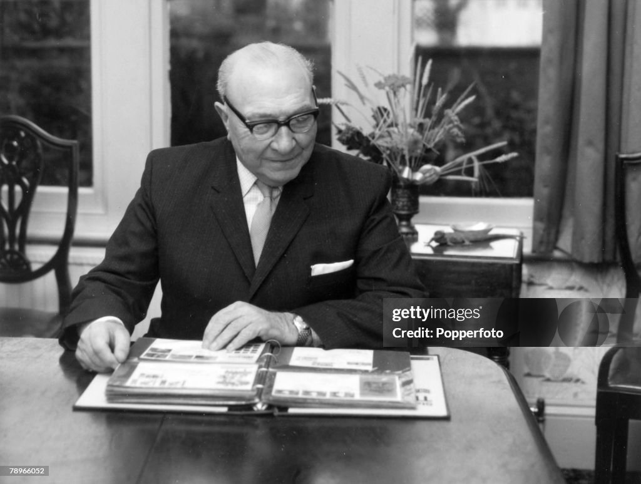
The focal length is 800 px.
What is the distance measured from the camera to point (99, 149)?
3283mm

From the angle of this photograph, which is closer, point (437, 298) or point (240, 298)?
point (240, 298)

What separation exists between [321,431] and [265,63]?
0.95 m

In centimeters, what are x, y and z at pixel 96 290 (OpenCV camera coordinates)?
(-49, 11, 177)

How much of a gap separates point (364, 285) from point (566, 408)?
1531 mm

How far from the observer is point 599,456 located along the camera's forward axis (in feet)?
7.15

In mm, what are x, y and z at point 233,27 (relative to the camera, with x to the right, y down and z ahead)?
(-344, -846, 3160)

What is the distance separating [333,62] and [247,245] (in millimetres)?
1438

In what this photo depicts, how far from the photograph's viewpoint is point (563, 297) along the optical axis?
299cm

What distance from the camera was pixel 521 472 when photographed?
107 centimetres

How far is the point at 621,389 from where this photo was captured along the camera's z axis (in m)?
2.14

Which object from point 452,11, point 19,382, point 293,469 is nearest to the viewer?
point 293,469

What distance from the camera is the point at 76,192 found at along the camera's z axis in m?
2.97

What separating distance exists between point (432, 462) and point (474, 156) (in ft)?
6.06

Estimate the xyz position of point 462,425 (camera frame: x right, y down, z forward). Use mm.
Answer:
(215, 278, 1215)

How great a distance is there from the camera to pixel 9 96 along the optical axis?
329cm

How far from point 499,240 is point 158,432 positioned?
5.82ft

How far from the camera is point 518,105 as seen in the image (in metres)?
3.04

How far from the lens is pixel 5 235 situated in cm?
302

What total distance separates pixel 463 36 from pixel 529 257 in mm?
870

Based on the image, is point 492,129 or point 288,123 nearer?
point 288,123

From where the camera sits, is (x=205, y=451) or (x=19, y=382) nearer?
(x=205, y=451)

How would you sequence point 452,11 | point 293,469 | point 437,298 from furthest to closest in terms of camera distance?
point 452,11
point 437,298
point 293,469
